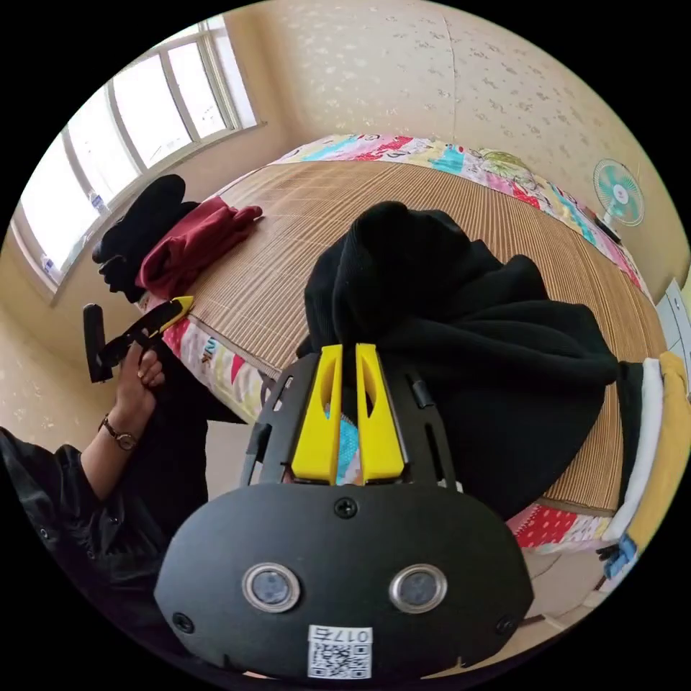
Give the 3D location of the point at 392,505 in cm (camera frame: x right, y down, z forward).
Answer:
(1.2, 4.1, 4.4)

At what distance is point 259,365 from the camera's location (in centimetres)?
24.9

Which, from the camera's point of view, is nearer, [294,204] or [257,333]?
[257,333]

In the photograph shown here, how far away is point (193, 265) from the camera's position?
346mm

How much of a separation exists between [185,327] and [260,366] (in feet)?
0.673

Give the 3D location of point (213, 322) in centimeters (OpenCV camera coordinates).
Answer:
(-22.5, -4.8, 29.4)

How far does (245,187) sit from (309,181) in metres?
0.339

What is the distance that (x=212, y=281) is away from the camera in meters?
0.349

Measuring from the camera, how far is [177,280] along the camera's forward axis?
12.74 inches

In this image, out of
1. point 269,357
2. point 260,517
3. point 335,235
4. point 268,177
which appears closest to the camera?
point 260,517

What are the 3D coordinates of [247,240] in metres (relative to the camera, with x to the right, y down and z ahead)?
(-0.232, -0.257, 0.397)

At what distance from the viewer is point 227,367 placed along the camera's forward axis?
0.262 meters

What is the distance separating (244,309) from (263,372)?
121 mm

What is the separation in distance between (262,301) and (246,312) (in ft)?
0.098

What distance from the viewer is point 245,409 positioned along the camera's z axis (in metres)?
0.252

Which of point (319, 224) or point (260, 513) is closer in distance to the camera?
point (260, 513)

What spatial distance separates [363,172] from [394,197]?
25.4 centimetres

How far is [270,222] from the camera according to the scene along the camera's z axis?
422 mm

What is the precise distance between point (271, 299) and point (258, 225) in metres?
0.290

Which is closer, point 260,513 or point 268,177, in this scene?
point 260,513

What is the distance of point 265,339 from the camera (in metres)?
0.265

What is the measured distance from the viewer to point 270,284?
0.314m

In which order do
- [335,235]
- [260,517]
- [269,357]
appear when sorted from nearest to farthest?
1. [260,517]
2. [269,357]
3. [335,235]
